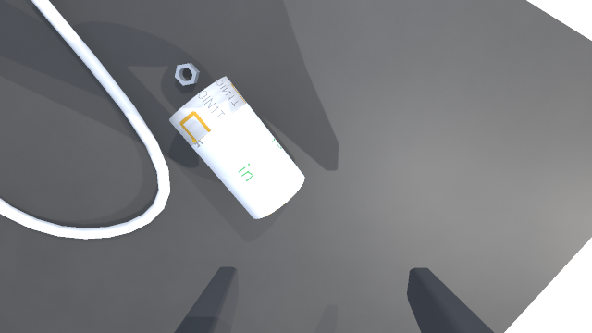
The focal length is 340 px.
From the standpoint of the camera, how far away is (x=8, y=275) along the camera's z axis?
8.27 inches

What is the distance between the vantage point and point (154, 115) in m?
0.175

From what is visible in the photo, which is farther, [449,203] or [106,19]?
[449,203]

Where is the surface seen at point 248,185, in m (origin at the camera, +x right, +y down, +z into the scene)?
(-0.021, 0.008, 0.151)

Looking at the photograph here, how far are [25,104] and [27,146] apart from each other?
2.3 centimetres

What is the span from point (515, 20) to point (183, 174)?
0.593 feet

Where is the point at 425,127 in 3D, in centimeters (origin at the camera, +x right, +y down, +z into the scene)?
(6.7, -2.0, 17.4)

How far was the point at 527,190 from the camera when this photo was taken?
0.600 feet

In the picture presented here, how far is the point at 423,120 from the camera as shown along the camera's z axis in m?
0.173

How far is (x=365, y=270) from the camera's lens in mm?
202

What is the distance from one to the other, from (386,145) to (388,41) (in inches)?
2.03

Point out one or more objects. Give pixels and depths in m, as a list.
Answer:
- nut (180, 76): 0.166 m
- battery (239, 148): 0.146 m

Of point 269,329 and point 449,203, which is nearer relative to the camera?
point 449,203

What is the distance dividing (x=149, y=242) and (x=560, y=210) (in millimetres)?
233

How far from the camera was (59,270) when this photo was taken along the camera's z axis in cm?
20.8

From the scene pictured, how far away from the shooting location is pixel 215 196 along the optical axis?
0.189 metres

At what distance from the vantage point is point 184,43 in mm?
164

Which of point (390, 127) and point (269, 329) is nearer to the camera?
point (390, 127)
